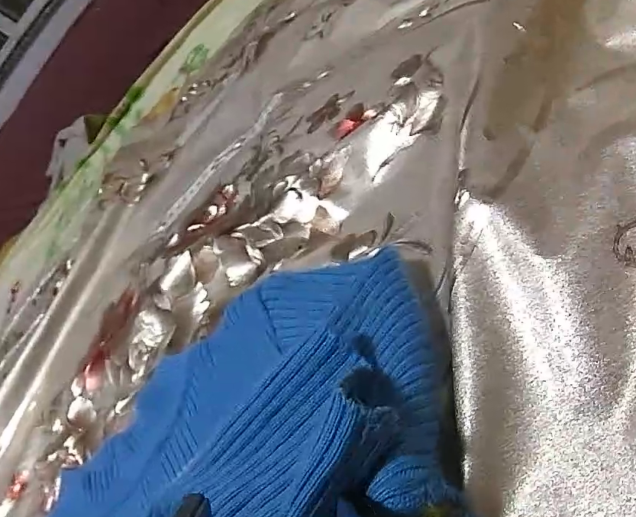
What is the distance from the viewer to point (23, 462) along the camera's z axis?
1.463 ft

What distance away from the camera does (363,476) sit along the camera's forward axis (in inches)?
5.23

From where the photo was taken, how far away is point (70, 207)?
1030 mm

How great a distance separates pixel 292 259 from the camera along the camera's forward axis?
12.36 inches

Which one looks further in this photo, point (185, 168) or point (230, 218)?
point (185, 168)

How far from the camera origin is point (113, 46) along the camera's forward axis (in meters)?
1.819

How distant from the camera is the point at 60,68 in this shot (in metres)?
1.846

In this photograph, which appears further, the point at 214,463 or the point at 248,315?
the point at 248,315

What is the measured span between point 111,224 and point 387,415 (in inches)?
22.29

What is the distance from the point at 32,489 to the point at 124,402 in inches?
5.57

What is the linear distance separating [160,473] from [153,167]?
1.577 ft

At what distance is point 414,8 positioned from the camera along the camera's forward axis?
1.291ft

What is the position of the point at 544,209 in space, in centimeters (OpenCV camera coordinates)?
(7.7, -1.9, 18.6)

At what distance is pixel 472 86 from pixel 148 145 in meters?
0.573

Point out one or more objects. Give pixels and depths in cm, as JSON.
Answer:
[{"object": "ribbed blue cloth", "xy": [272, 392], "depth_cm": 17.7}]

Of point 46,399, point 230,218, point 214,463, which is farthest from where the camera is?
point 46,399

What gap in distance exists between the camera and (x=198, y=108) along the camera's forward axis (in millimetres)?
673

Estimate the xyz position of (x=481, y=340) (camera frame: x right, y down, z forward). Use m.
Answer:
(0.053, 0.025, 0.177)
